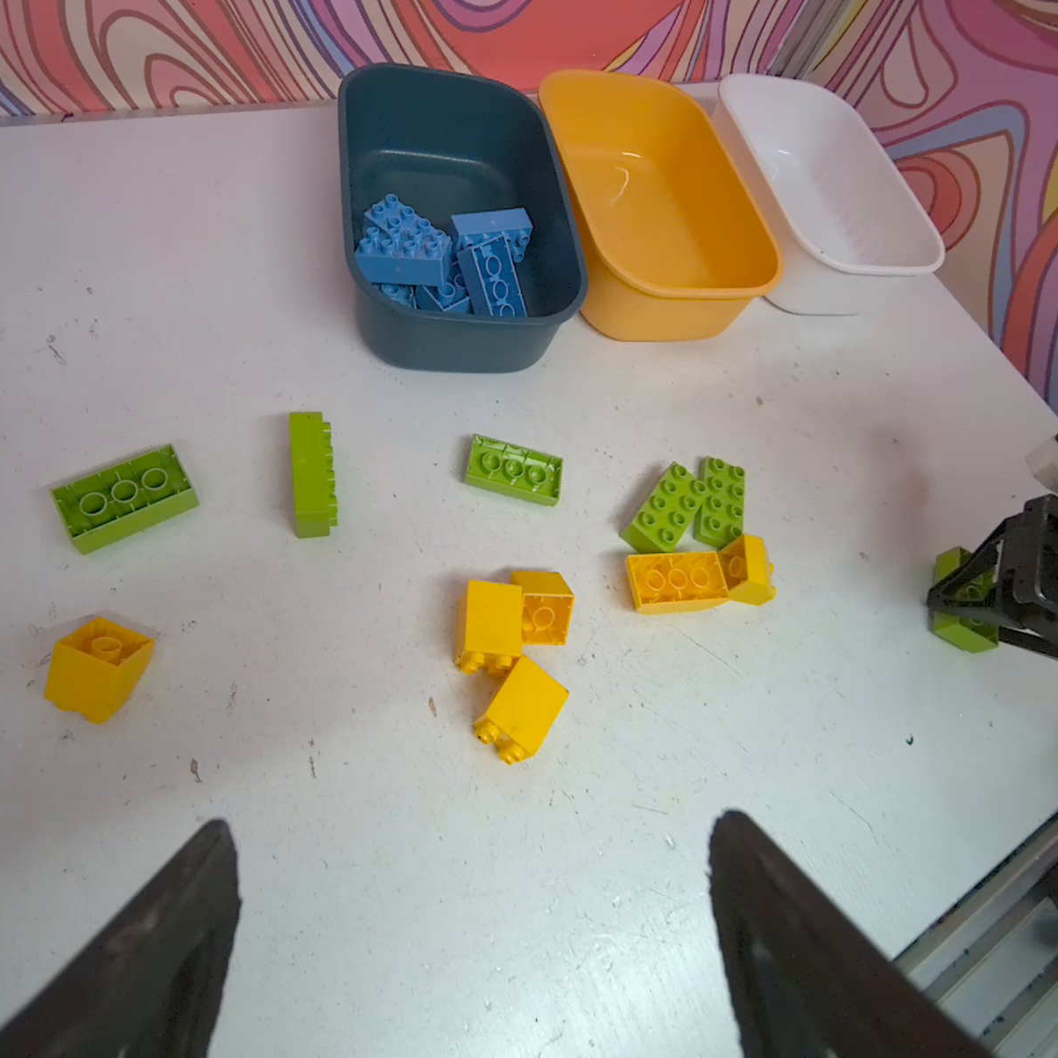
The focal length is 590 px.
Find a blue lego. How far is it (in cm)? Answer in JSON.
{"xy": [488, 270], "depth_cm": 42.5}
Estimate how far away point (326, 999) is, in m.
0.27
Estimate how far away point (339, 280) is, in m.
0.45
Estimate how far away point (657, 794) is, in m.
0.34
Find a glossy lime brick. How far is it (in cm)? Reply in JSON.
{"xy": [964, 633], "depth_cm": 41.1}
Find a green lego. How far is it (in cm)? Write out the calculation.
Position in the image: (136, 494)
Opposite edges: (112, 466), (139, 531)
Span in pixels = sqrt((139 - 112)**2 + (531 - 466)**2) = 70 px
Actual span ~ 4.0 cm
Depth = focal length * actual span / span in pixels = 590 * 4.0 / 70 = 33.7 cm
